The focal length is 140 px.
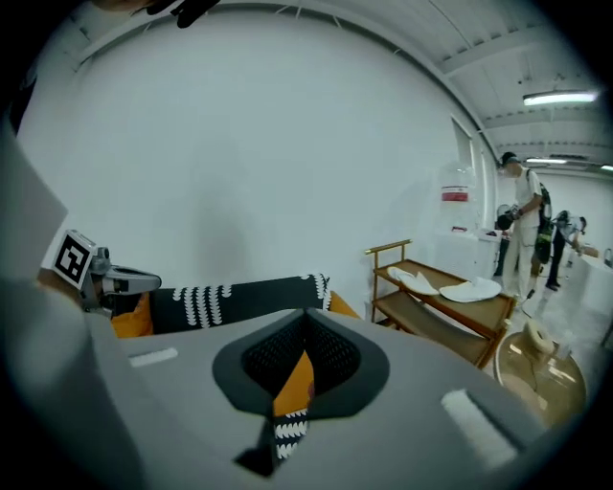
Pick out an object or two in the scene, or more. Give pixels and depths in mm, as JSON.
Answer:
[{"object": "sofa", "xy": [240, 296], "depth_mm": 626}]

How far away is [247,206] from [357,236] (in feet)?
2.015

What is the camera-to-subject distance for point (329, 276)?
807 millimetres

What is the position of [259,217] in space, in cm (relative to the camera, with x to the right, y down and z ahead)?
(-22.2, -10.8, 65.4)

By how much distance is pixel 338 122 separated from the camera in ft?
2.197

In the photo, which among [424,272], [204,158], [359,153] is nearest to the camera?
[204,158]

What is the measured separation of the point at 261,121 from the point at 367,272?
3.426 ft

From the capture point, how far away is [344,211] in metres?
0.767

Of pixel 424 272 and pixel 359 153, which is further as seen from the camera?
pixel 359 153

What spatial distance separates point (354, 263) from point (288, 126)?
0.834 m

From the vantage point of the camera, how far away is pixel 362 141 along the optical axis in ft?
2.385

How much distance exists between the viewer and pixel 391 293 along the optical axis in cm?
85.9

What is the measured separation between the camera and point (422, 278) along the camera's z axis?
1.694 feet

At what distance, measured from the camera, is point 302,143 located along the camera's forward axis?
643 mm

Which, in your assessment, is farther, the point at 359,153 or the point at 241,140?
the point at 359,153

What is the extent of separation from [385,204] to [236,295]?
38.92 inches

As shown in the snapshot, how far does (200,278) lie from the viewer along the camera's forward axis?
0.616 meters

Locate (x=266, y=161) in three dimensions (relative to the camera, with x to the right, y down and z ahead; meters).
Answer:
(-0.187, -0.372, 0.616)
